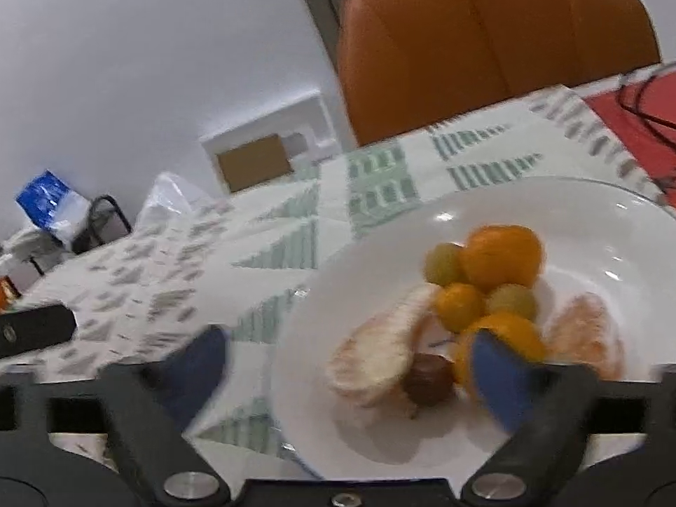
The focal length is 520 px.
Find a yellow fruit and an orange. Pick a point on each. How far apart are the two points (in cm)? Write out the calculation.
Yellow fruit: at (508, 299), depth ≈ 23.4 cm
Orange: at (457, 305), depth ≈ 25.0 cm
Offset across the image ≈ 2.2 cm
Depth offset = 25.0 - 23.4 = 1.6 cm
Distance = √(offset across the image² + depth offset²) = √(2.2² + 1.6²) = 2.7 cm
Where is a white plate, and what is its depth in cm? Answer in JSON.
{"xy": [609, 242], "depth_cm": 24.2}
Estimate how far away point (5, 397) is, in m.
0.074
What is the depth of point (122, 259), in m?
0.553
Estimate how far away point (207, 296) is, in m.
0.391
